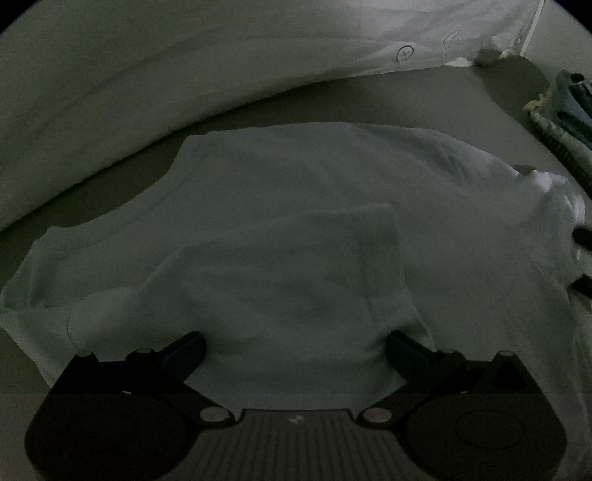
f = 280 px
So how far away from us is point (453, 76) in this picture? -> 281mm.
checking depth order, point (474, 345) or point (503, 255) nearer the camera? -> Point (474, 345).
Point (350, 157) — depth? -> 203mm.
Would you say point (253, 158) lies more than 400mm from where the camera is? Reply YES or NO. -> NO.
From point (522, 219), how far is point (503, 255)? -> 57mm.
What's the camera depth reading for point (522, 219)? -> 183mm.
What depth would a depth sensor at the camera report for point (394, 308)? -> 142mm.
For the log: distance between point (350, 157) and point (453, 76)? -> 275mm.
